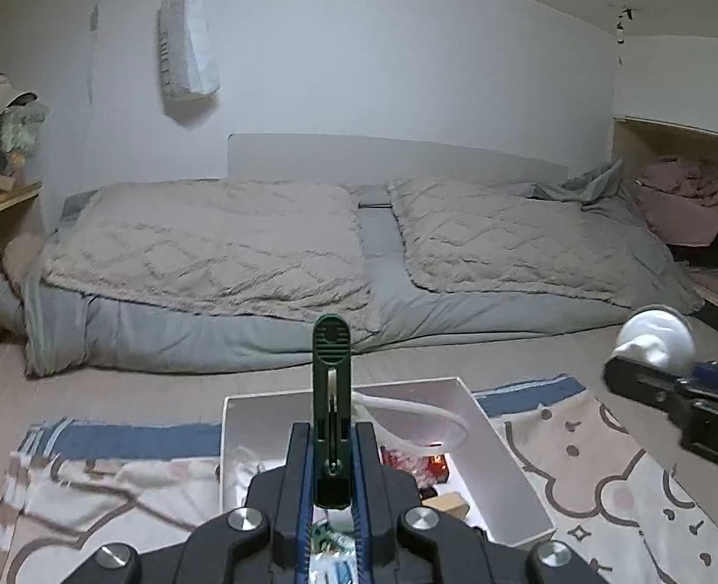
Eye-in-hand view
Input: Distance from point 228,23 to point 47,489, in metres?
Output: They're about 1.125 metres apart.
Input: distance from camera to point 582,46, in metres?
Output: Its depth is about 1.232 metres.
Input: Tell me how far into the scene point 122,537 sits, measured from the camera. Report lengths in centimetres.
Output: Its depth is about 38.1 centimetres.
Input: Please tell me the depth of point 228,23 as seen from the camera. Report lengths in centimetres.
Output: That's 95.0 centimetres.
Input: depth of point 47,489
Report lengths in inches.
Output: The camera is 15.1 inches from point 47,489.
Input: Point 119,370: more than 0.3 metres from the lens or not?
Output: yes
